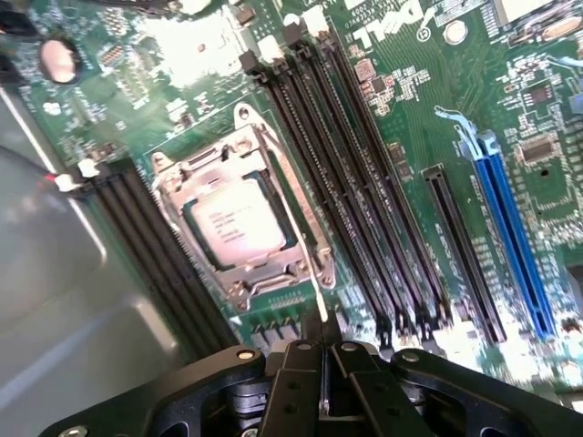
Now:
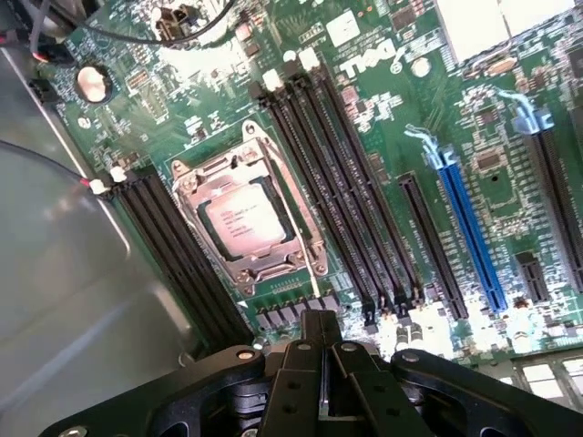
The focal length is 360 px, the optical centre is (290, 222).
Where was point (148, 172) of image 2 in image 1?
[124, 166]
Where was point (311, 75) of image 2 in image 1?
[317, 44]
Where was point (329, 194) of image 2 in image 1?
[338, 192]
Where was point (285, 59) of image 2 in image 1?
[286, 23]
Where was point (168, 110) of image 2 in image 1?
[148, 92]
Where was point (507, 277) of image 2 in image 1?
[556, 294]
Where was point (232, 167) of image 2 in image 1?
[223, 159]
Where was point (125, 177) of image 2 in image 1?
[97, 172]
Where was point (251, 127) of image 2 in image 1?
[245, 112]
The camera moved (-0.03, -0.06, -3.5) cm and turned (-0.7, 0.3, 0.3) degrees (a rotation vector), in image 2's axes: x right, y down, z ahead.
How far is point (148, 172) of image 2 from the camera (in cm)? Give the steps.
In image 1: (124, 166)
Lens distortion: small
Without the rotation = (124, 166) rotated by (0.7, -0.3, -0.3) degrees = (121, 162)
Parallax in x = 121 - 148 = -27 px
Pixels from centre = 121 - 290 = -169 px
Depth = (focal length * move right - pixels from centre * move ahead) / parallax = (360 * (-0.03) - (-169) * (-3.5)) / (-27) = (-10.8 - 591.5) / (-27) = -602.3 / (-27) = 22.3 cm
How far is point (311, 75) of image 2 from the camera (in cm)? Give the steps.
In image 1: (317, 44)
Lens distortion: small
Without the rotation = (317, 44) rotated by (0.7, -0.3, -0.3) degrees = (314, 38)
Parallax in y = 38 - 75 = -37 px
Pixels from centre = 38 - 222 = -184 px
Depth = (focal length * move down - pixels from centre * move ahead) / parallax = (360 * (-0.06) - (-184) * (-3.5)) / (-37) = (-21.6 - 644) / (-37) = -665.6 / (-37) = 18.0 cm
